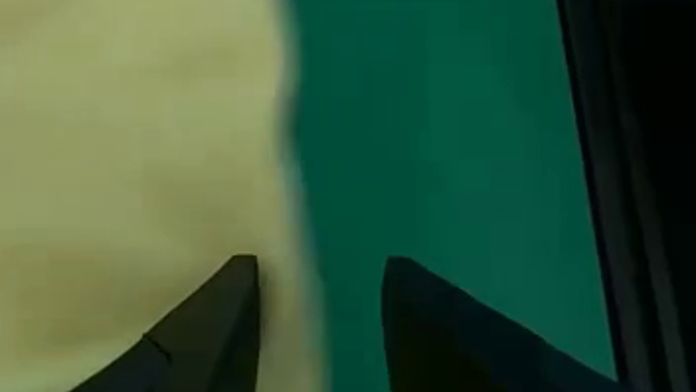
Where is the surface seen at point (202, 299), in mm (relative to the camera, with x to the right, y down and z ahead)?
(-19, 14, 83)

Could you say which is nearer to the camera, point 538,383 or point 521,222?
point 538,383

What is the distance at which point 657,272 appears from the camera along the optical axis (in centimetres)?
17.9

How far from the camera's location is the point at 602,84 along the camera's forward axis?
188 mm

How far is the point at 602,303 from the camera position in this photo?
0.557 ft

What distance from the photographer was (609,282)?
0.565 ft

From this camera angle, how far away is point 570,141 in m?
0.178

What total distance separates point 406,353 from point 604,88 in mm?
124

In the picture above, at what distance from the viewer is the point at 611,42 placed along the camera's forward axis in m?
0.192

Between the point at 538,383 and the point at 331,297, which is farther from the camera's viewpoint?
the point at 331,297

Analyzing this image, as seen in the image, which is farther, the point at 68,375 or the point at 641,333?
the point at 641,333

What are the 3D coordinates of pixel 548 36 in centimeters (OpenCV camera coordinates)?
(5.3, -4.3, 18.3)

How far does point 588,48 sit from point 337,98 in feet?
0.265

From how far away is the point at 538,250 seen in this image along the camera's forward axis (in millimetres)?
164

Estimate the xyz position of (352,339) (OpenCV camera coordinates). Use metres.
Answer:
(0.000, 0.030, 0.136)

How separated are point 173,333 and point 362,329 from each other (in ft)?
0.231

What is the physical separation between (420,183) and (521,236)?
29 mm

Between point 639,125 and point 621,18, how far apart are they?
32 millimetres

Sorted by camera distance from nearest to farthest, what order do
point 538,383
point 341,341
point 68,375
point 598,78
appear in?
point 538,383, point 68,375, point 341,341, point 598,78

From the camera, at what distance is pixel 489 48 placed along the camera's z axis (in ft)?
0.566

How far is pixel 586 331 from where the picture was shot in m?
0.165

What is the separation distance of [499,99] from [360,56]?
3.9cm

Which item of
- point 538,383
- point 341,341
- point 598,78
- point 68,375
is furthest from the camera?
point 598,78
